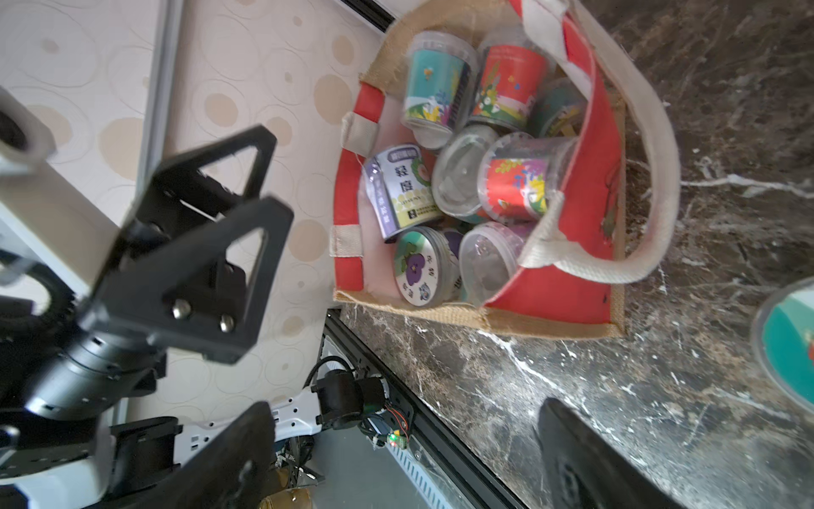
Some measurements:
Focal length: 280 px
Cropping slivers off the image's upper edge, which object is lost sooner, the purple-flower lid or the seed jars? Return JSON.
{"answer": "the seed jars"}
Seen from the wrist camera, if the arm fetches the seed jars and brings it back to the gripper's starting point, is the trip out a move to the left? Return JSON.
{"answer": "no"}
